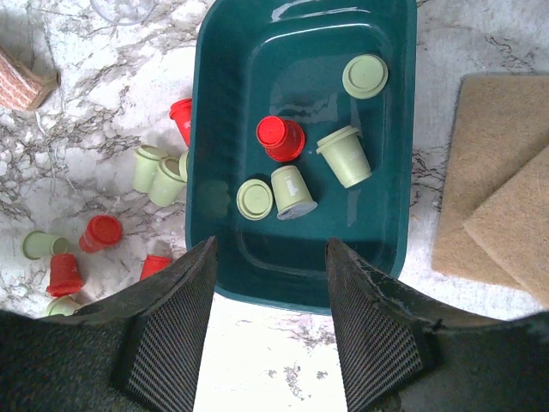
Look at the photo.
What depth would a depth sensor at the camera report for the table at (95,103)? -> approximately 40.0 centimetres
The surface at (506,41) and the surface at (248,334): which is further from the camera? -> the surface at (248,334)
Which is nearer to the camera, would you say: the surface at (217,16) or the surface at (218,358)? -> the surface at (217,16)
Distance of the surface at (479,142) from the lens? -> approximately 24.3 centimetres
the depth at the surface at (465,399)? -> approximately 4.7 centimetres
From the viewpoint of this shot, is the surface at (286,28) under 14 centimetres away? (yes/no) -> no
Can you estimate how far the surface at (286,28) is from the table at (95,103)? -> approximately 25.0 centimetres
